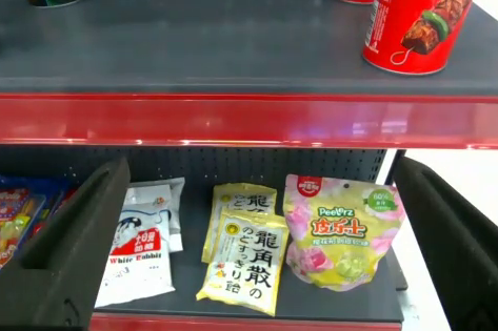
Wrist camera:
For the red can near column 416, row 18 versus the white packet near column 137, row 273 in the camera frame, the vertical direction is up.
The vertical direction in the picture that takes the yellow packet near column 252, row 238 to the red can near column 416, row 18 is up.
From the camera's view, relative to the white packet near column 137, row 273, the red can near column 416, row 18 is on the right.
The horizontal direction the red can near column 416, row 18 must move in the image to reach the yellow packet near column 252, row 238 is left.
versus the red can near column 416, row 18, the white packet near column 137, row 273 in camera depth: farther
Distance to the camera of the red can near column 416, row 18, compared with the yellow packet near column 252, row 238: closer.
